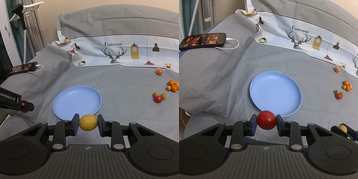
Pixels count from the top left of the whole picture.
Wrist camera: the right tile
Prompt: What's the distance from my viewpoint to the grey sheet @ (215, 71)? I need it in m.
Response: 0.257 meters or so.

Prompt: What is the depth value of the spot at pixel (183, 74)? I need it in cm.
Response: I'd estimate 18.4 centimeters.

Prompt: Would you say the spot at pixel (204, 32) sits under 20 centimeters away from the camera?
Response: no

